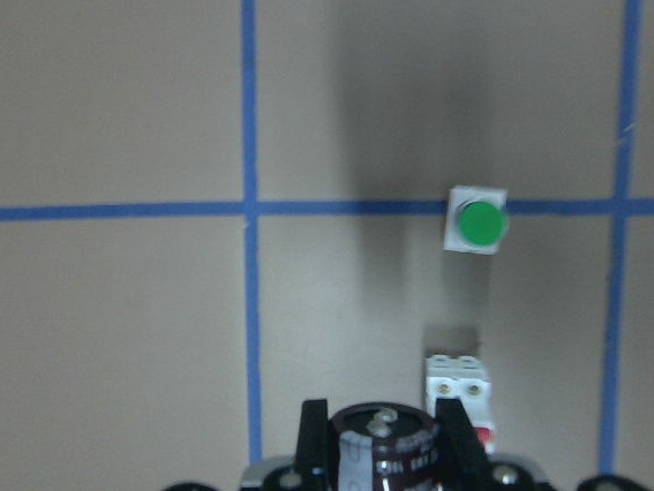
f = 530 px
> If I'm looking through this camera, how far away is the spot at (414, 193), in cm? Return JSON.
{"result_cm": 33.5}
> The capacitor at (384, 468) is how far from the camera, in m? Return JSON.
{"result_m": 0.137}
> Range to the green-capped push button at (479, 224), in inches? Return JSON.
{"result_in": 11.9}
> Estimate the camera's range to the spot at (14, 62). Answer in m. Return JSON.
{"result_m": 0.359}
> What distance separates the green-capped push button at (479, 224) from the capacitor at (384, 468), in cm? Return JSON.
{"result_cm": 19.3}
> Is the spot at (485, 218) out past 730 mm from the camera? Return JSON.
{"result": false}
